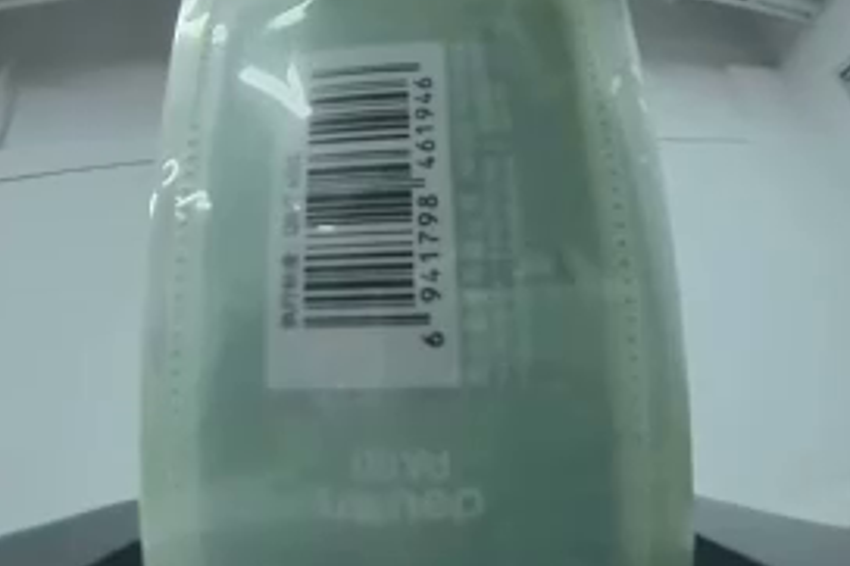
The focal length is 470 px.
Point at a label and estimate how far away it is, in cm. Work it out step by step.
Pixel: (360, 301)
Opposite edges: (276, 217), (451, 217)
Size in pixels = 451 - 276 = 175 px
True size ≈ 2.6 cm
Depth = focal length * true size / size in pixels = 470 * 2.6 / 175 = 7.0 cm
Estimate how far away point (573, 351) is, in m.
0.062
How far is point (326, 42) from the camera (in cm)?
7.5
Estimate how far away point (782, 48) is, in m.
2.109
